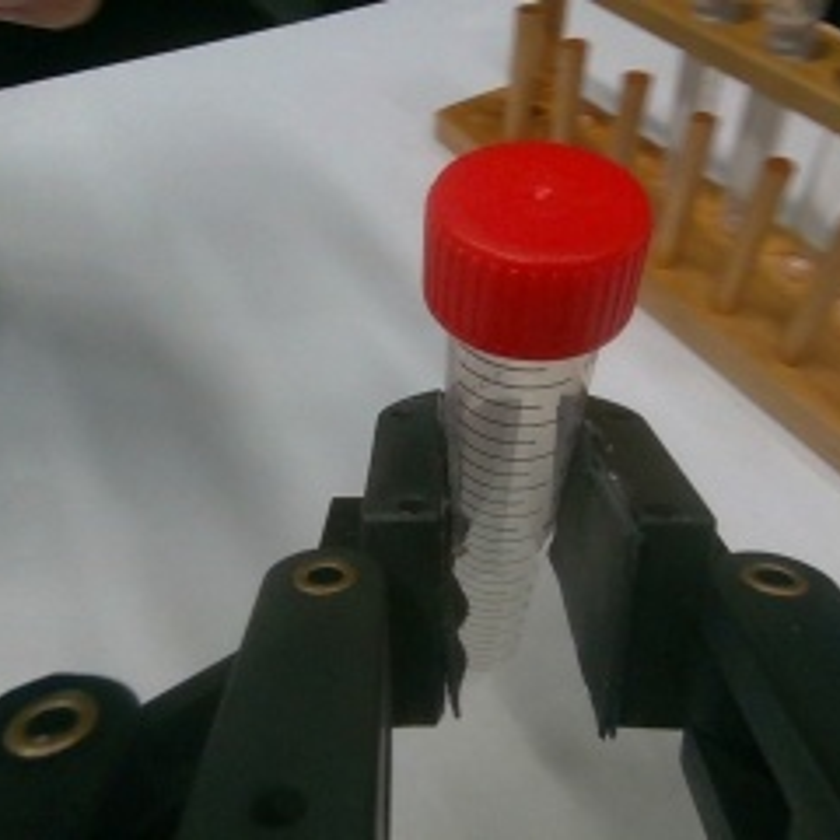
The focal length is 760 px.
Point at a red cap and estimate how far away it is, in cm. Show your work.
Pixel: (537, 208)
Edge pixels: (537, 145), (537, 358)
Apparent span = 358 - 145 = 213 px
True span: about 1.7 cm
Depth = focal length * true span / apparent span = 760 * 1.7 / 213 = 6.1 cm
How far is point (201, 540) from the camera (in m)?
0.23
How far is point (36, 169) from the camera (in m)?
0.34
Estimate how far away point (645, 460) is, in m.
0.08
